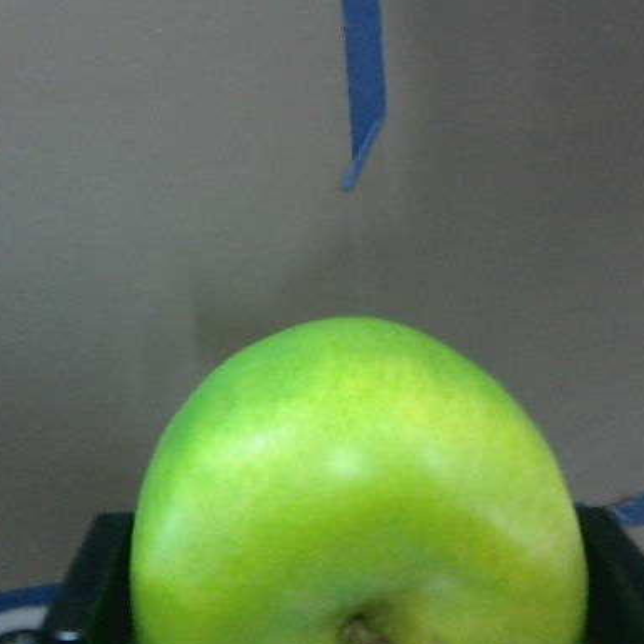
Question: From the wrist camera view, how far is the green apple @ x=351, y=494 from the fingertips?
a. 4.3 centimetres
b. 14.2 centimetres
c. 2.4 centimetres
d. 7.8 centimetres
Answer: a.

